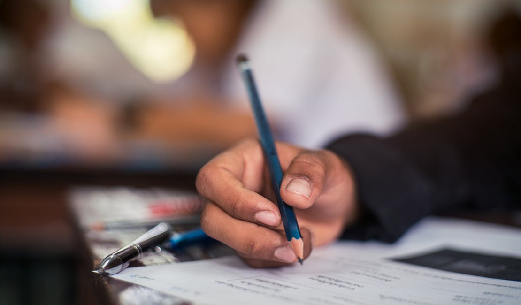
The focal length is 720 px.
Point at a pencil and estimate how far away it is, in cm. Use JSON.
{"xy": [271, 159], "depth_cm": 49.7}
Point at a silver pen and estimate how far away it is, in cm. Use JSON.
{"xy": [134, 249], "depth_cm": 47.7}
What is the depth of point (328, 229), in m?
0.563
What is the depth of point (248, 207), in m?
0.466
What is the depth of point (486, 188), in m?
0.738
